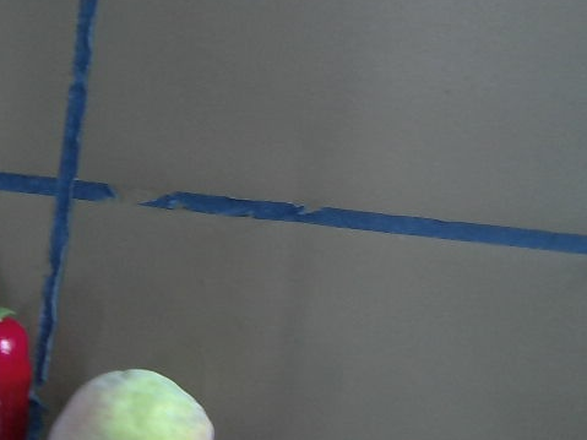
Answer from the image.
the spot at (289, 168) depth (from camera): 31.2 centimetres
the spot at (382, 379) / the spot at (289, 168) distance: 12.4 centimetres
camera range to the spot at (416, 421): 30.8 centimetres
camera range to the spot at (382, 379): 30.8 centimetres
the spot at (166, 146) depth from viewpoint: 31.2 centimetres
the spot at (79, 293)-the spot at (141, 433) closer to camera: the spot at (141, 433)
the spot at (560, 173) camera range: 31.2 centimetres
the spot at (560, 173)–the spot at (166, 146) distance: 21.8 centimetres
